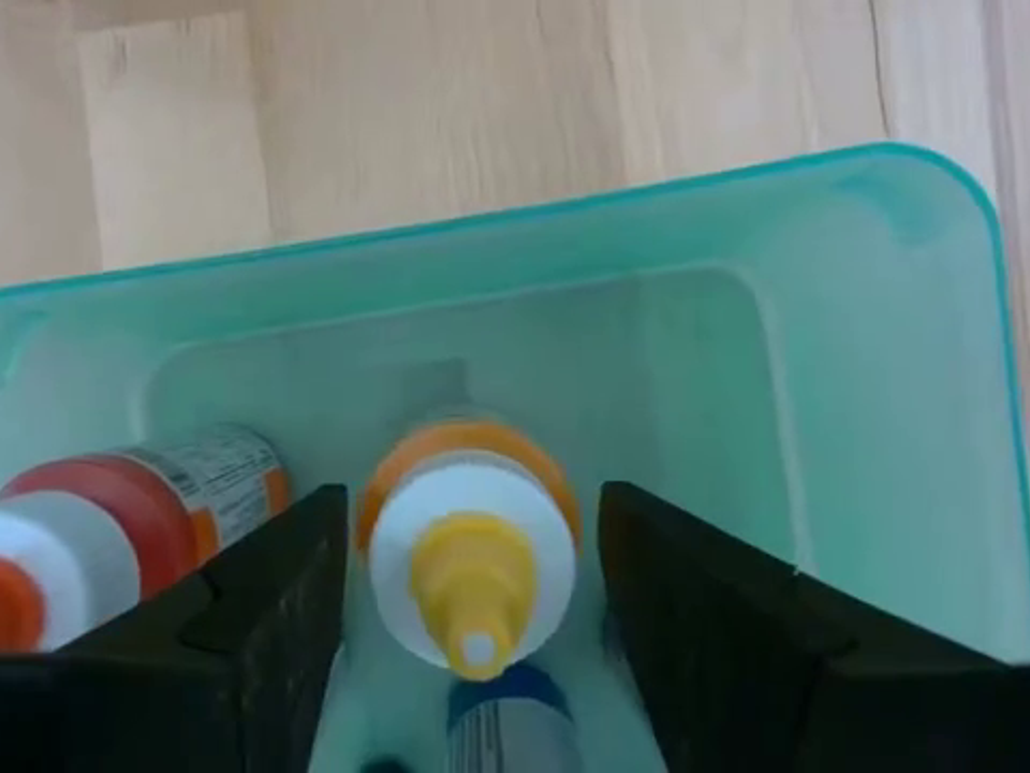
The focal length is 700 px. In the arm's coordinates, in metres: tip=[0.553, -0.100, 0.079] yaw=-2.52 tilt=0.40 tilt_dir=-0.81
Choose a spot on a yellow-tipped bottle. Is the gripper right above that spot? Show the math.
Yellow-tipped bottle: pixel (473, 570)
Going straight down, the gripper lands at: (482, 515)
Error right in the image ≈ -0.002 m
Error up in the image ≈ -0.002 m
Image right, in the arm's axes = (cos(yaw), sin(yaw)) = (cos(-2.52), sin(-2.52)) = (-0.813, -0.582)
Image up, in the arm's axes = (-sin(yaw), cos(yaw)) = (0.582, -0.813)
Move = error right × image right + error up × image up = -0.002 × (-0.813, -0.582) + (-0.002) × (0.582, -0.813) = (0.000, 0.003) m
Target = tip + move = (0.553, -0.100) + (0.000, 0.003) = (0.553, -0.097) m
Length of the move = √(0.000² + 0.003²) = 0.003 m
Lined up (within 0.02 m)? 0.003 < 0.02, so yes
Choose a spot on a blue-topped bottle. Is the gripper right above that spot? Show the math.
Blue-topped bottle: pixel (509, 705)
Going straight down, the gripper lands at: (482, 515)
Error right in the image ≈ 0.007 m
Error up in the image ≈ -0.050 m
Image right, in the arm's axes = (cos(yaw), sin(yaw)) = (cos(-2.52), sin(-2.52)) = (-0.813, -0.582)
Image up, in the arm's axes = (-sin(yaw), cos(yaw)) = (0.582, -0.813)
Move = error right × image right + error up × image up = 0.007 × (-0.813, -0.582) + (-0.050) × (0.582, -0.813) = (-0.035, 0.037) m
Target = tip + move = (0.553, -0.100) + (-0.035, 0.037) = (0.518, -0.063) m
Length of the move = √((-0.035)² + 0.037²) = 0.051 m
Lined up (within 0.02 m)? 0.051 ≥ 0.02, so no
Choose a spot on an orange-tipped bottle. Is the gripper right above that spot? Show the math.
Orange-tipped bottle: pixel (48, 563)
Going straight down, the gripper lands at: (482, 515)
Error right in the image ≈ -0.054 m
Error up in the image ≈ -0.003 m
Image right, in the arm's axes = (cos(yaw), sin(yaw)) = (cos(-2.52), sin(-2.52)) = (-0.813, -0.582)
Image up, in the arm's axes = (-sin(yaw), cos(yaw)) = (0.582, -0.813)
Move = error right × image right + error up × image up = -0.054 × (-0.813, -0.582) + (-0.003) × (0.582, -0.813) = (0.042, 0.034) m
Target = tip + move = (0.553, -0.100) + (0.042, 0.034) = (0.595, -0.066) m
Length of the move = √(0.042² + 0.034²) = 0.054 m
Lined up (within 0.02 m)? 0.054 ≥ 0.02, so no
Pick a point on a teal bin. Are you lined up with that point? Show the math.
Teal bin: pixel (983, 342)
Going straight down, the gripper lands at: (482, 515)
Error right in the image ≈ 0.125 m
Error up in the image ≈ 0.034 m
Image right, in the arm's axes = (cos(yaw), sin(yaw)) = (cos(-2.52), sin(-2.52)) = (-0.813, -0.582)
Image up, in the arm's axes = (-sin(yaw), cos(yaw)) = (0.582, -0.813)
Move = error right × image right + error up × image up = 0.125 × (-0.813, -0.582) + 0.034 × (0.582, -0.813) = (-0.082, -0.100) m
Target = tip + move = (0.553, -0.100) + (-0.082, -0.100) = (0.471, -0.200) m
Length of the move = √((-0.082)² + (-0.100)²) = 0.129 m
Lined up (within 0.02 m)? 0.129 ≥ 0.02, so no
